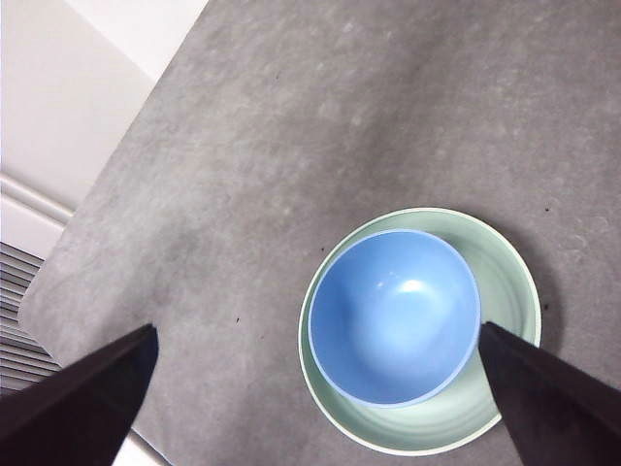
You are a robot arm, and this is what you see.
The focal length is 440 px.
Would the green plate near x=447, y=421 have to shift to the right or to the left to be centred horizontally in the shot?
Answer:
Left
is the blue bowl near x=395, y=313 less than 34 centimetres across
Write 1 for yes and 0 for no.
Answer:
1
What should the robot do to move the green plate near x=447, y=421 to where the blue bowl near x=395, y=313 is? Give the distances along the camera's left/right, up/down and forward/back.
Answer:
Left 2.9 centimetres, up 7.0 centimetres, forward 5.6 centimetres
